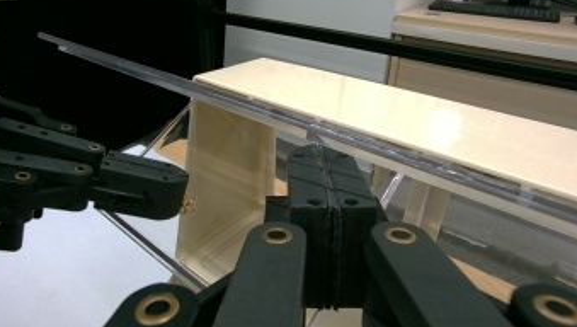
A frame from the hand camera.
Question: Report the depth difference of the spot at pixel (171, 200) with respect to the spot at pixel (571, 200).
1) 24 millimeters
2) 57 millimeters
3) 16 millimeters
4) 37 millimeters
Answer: 2

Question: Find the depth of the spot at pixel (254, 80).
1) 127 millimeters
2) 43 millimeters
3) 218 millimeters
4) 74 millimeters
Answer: 3

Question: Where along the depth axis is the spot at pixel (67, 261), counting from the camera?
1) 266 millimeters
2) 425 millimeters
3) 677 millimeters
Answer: 2

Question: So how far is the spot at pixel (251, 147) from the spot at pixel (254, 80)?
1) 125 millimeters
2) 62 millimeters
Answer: 2

